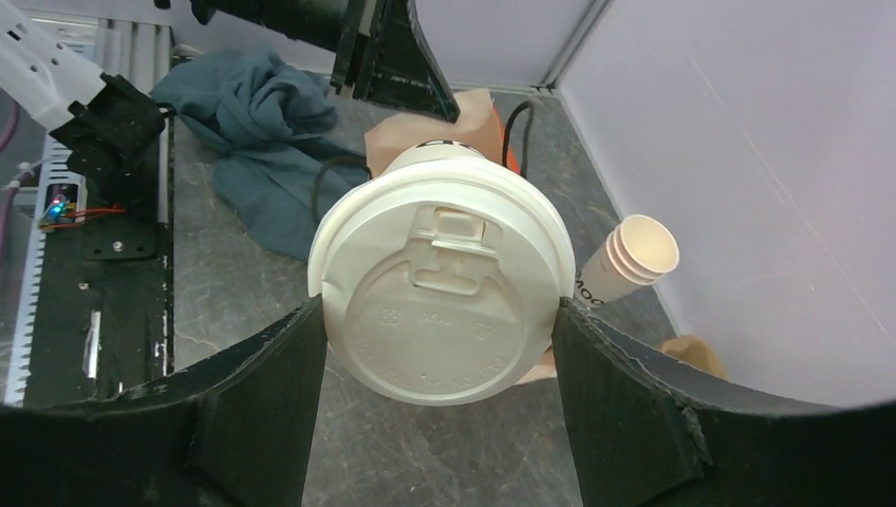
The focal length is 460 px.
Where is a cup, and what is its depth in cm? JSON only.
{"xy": [636, 256], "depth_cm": 58.6}
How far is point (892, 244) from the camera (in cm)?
50.9
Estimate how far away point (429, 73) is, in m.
0.349
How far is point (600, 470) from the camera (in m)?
0.103
